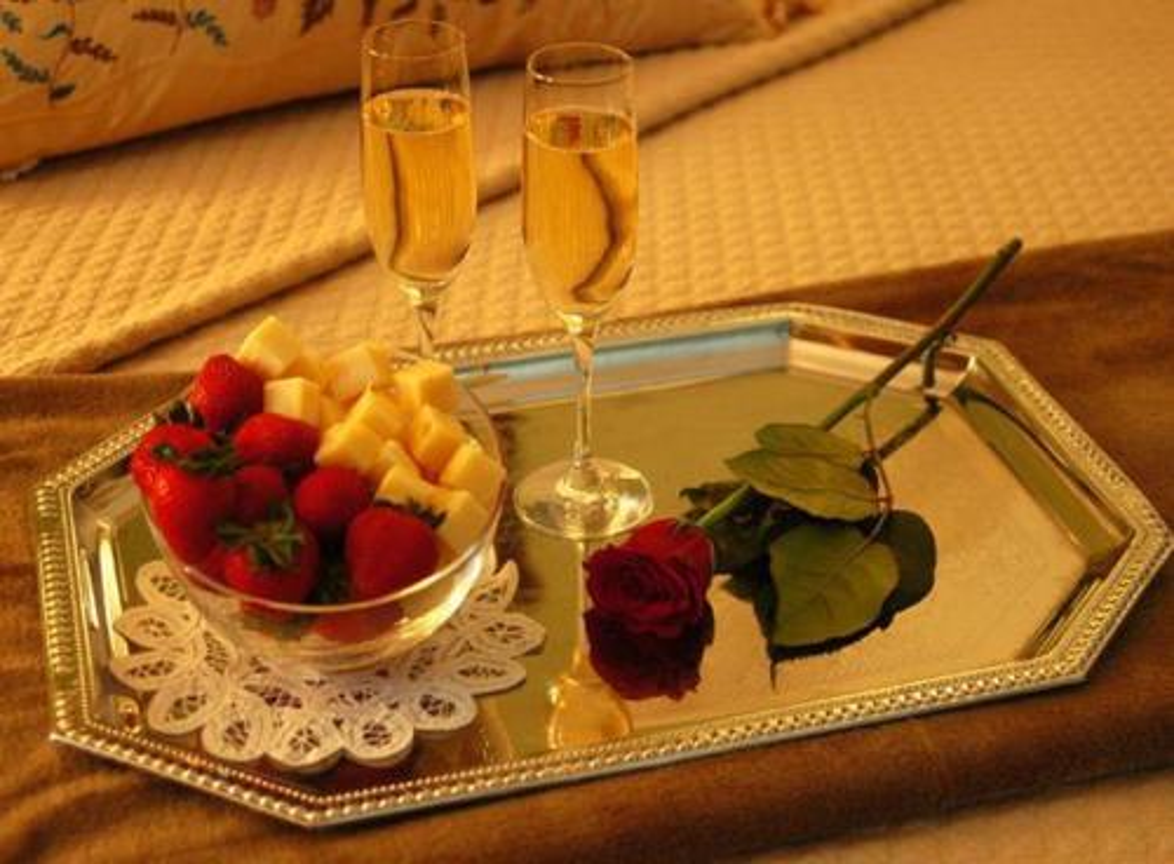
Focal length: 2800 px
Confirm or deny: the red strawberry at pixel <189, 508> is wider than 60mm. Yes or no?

no

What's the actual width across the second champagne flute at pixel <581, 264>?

46mm

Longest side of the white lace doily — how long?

169mm

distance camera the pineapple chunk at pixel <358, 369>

1221mm

